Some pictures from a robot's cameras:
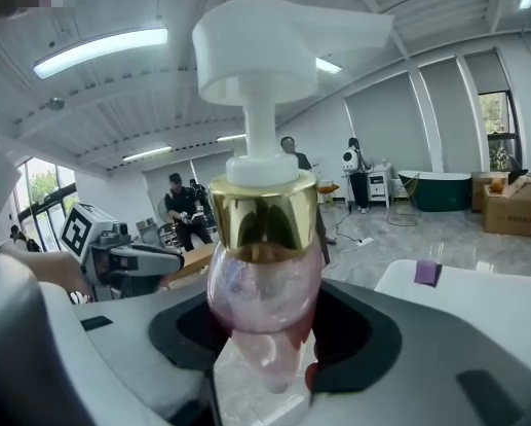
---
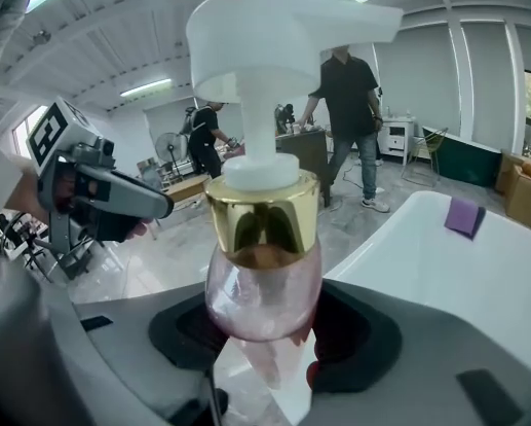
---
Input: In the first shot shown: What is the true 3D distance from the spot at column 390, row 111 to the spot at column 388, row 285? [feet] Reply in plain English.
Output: approx 11.8 feet
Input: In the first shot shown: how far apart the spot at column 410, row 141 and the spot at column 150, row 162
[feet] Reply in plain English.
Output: Roughly 22.8 feet in a straight line.
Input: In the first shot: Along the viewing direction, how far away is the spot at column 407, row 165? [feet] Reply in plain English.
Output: It's about 8.0 feet away.
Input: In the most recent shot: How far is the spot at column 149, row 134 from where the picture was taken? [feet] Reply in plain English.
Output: It's roughly 12.3 feet from the lens.
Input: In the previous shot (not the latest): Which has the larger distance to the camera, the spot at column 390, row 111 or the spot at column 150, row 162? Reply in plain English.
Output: I think the spot at column 150, row 162.
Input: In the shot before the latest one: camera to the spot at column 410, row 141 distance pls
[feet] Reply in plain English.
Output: It's about 7.3 feet away.
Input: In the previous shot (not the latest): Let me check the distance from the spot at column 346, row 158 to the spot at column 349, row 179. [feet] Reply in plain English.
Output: It's about 1.5 feet.
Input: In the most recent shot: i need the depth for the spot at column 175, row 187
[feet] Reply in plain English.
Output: Roughly 5.9 feet.
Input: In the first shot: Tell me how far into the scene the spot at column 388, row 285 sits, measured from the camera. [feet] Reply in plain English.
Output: Somewhere near 2.1 feet.
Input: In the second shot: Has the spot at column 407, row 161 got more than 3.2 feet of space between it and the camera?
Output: yes
